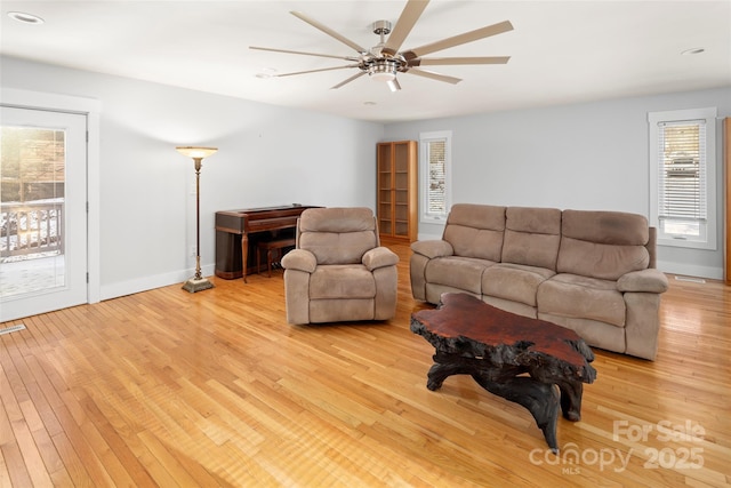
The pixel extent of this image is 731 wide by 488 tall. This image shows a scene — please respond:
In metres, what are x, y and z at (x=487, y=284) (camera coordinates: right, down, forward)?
(1.08, 0.36, 3.53)

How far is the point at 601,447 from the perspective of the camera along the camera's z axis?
191 centimetres

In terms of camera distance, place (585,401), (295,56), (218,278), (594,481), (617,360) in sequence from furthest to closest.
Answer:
(218,278) → (295,56) → (617,360) → (585,401) → (594,481)

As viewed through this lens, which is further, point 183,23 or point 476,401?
point 183,23

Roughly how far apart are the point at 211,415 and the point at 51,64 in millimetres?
3787

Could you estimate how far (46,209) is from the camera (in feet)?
12.6

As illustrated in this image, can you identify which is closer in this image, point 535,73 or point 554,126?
point 535,73

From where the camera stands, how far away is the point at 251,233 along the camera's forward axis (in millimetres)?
5418

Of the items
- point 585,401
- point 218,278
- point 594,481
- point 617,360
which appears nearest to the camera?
point 594,481

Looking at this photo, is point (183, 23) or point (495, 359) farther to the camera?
point (183, 23)

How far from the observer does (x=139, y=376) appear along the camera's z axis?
8.54 ft

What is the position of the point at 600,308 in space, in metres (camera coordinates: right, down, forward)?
(1.72, 0.47, 2.90)

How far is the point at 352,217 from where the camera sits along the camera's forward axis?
4.12 meters

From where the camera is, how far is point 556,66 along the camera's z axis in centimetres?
397

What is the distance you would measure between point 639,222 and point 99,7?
14.3 feet

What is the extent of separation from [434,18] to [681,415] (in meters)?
2.86

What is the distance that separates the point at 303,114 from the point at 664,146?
5199mm

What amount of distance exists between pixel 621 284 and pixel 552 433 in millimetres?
1542

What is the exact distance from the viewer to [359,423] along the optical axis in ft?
6.90

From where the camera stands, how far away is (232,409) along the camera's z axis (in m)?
2.23

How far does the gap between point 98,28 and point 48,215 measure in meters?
1.95

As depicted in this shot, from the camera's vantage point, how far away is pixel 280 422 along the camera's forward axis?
6.94ft

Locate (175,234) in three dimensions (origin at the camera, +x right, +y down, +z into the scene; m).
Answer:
(-2.36, -0.11, 4.91)
